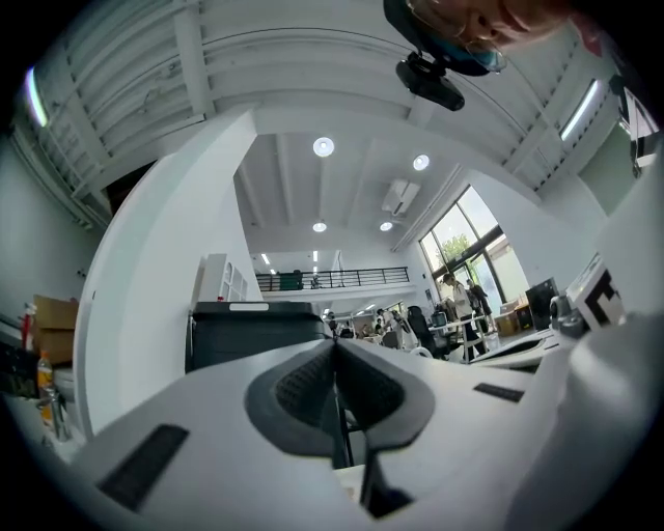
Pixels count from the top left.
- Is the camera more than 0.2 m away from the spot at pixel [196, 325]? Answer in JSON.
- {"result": true}
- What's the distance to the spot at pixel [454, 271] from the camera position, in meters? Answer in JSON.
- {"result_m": 4.60}
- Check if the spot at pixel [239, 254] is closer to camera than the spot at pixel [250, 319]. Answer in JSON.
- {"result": false}
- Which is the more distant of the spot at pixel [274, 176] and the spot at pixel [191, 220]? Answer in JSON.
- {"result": "spot at pixel [274, 176]"}
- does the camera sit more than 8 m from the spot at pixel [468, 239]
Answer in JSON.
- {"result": false}
